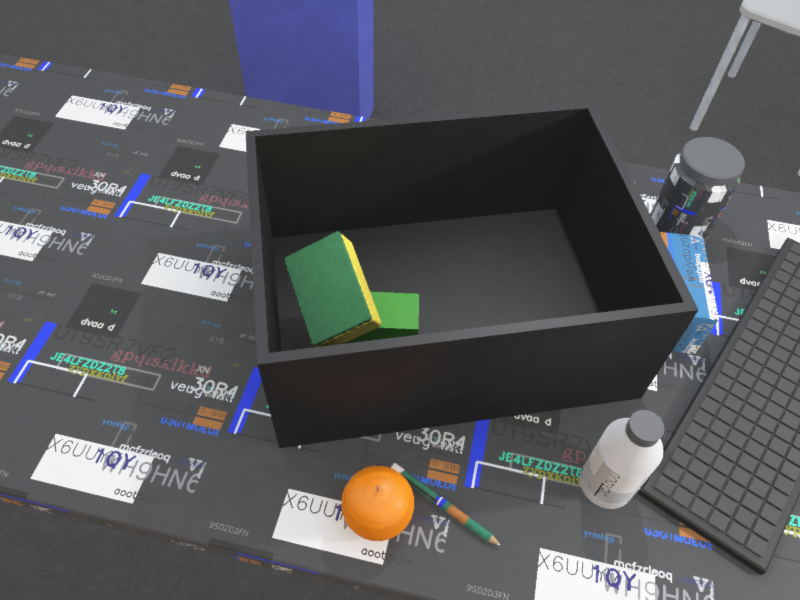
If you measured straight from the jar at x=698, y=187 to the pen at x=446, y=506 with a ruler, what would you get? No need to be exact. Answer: The distance is about 46 cm.
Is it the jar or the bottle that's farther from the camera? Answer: Probably the jar.
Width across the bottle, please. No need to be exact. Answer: About 5 cm across.
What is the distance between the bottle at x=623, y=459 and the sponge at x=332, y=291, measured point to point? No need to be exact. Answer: ~32 cm
